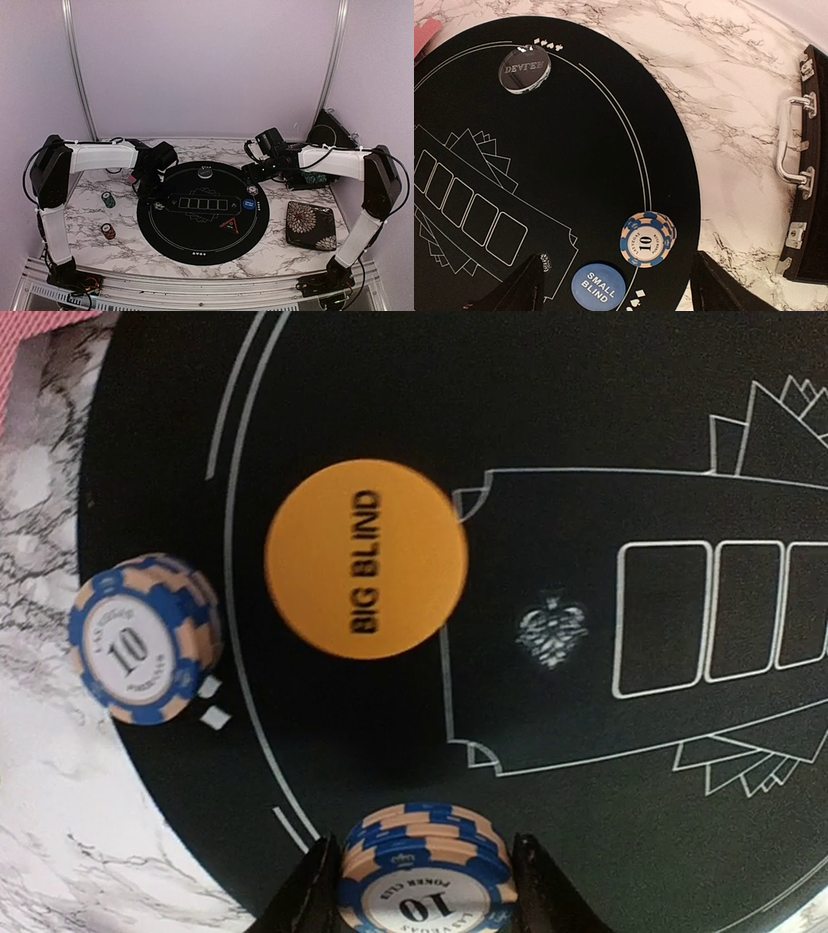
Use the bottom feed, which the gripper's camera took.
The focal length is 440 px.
Q1. How far away from the viewer does the round orange BIG BLIND button @ [366, 560] sit?
A1. Approximately 10.3 centimetres.

Q2. The spot at [450, 627] closer than the spot at [133, 578]? Reply YES or NO.
A2. NO.

Q3. I need to know: is the spot at [565, 753] nearer the camera than the spot at [92, 627] is? Reply YES or NO.
A3. NO.

Q4. Check whether the spot at [173, 880] lies at a greater depth than the spot at [768, 413]. Reply YES or NO.
A4. YES.

